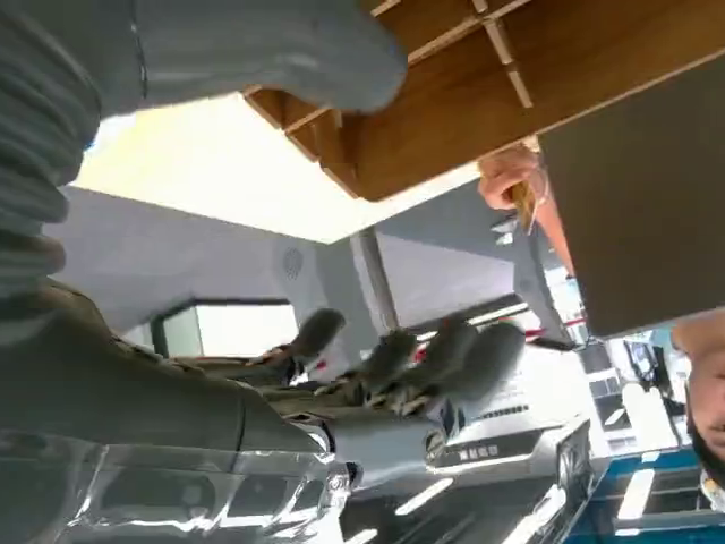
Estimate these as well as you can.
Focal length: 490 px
What's the camera's distance to the surface at column 555, row 399?
(A) 22 ft
(B) 42 ft
(C) 11 ft
=> A
What's the camera depth reading for the surface at column 484, row 442?
(A) 23 ft
(B) 12 ft
(C) 42 ft
=> A
Find the real distance, not the image one, between the organizer at column 552, row 78 and the surface at column 711, row 435. A rough figure will do.
=> 2 ft
In this image, which is closer: the surface at column 542, row 306 or the surface at column 698, row 262?
(A) the surface at column 542, row 306
(B) the surface at column 698, row 262
=> B
